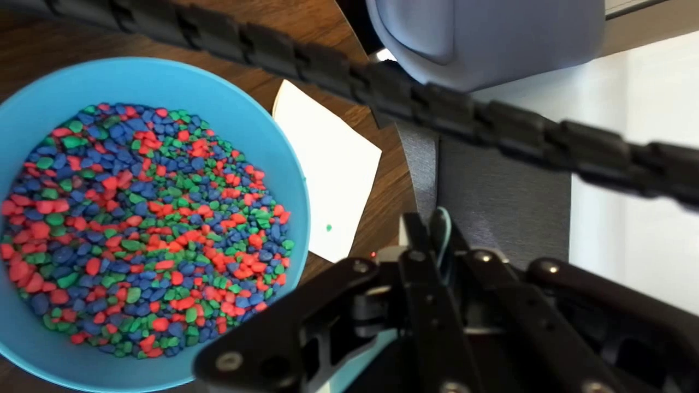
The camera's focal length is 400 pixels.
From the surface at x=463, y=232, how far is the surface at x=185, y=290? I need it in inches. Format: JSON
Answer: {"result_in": 49.3}
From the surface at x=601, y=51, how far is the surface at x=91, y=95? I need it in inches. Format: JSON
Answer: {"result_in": 69.0}
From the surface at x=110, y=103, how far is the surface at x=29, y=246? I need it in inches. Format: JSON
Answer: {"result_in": 3.3}
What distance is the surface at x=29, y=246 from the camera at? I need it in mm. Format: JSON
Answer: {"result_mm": 200}
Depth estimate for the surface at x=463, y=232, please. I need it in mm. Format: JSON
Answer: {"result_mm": 1385}
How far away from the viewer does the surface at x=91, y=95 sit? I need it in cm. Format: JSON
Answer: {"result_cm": 20.9}
